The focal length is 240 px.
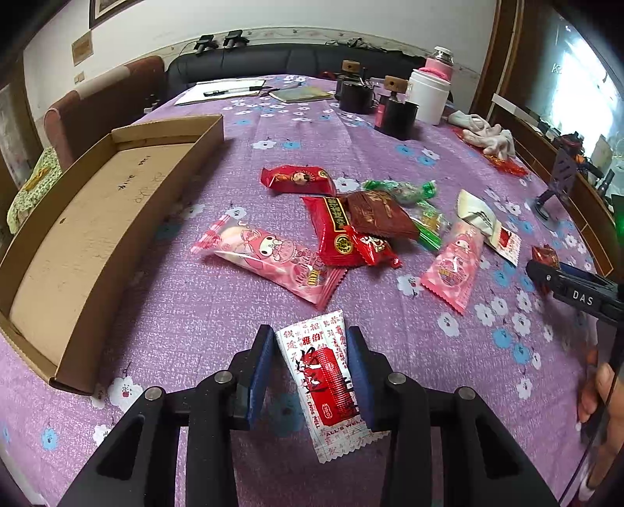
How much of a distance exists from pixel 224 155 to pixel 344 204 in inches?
6.19

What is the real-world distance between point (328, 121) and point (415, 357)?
0.323 metres

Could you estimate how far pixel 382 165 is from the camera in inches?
9.58

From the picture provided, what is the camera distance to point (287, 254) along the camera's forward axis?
0.461ft

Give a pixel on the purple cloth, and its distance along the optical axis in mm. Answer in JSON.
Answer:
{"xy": [218, 300], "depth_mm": 137}

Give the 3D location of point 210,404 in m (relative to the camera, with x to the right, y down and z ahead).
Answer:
(-0.031, 0.043, 0.062)

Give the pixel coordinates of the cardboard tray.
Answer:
(94, 218)

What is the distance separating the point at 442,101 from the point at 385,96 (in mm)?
191

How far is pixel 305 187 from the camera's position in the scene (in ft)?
0.636

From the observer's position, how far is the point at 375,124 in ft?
0.973

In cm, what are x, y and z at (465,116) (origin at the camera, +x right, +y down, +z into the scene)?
(34.7, -33.8, 36.3)

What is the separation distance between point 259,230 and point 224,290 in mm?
44

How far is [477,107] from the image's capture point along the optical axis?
101.5 cm

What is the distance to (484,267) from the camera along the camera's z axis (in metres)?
0.170

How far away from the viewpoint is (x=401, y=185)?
0.195 metres

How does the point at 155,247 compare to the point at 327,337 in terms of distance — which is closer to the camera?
the point at 327,337

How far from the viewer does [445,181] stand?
242 millimetres

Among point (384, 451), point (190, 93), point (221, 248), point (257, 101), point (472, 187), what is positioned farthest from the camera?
point (190, 93)

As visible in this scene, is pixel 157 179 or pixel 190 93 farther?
pixel 190 93

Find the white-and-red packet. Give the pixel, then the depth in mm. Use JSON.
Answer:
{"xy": [326, 384], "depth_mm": 105}
